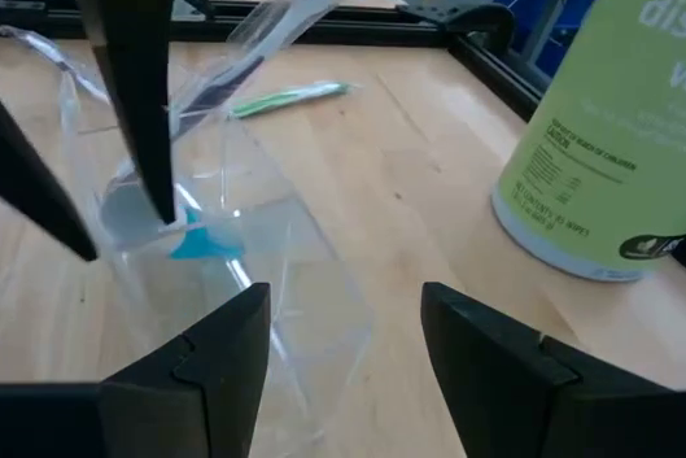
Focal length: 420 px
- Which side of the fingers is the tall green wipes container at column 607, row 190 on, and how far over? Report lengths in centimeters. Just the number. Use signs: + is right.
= +14
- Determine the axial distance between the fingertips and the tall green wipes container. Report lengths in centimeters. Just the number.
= 11
